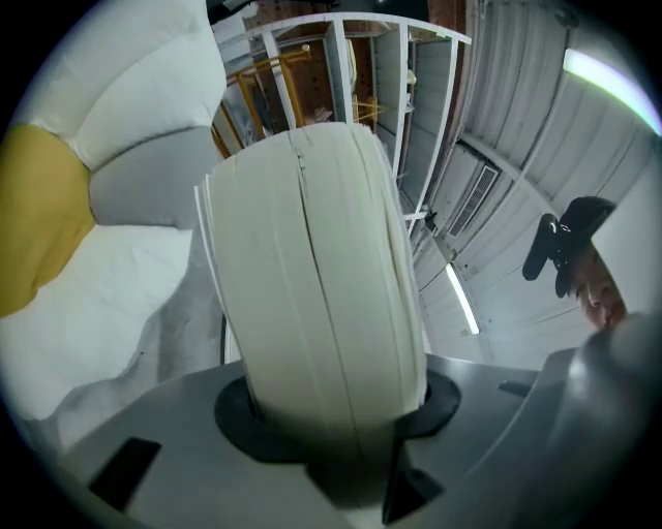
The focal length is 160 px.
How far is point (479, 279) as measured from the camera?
1876 mm

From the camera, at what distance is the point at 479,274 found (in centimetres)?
187.6
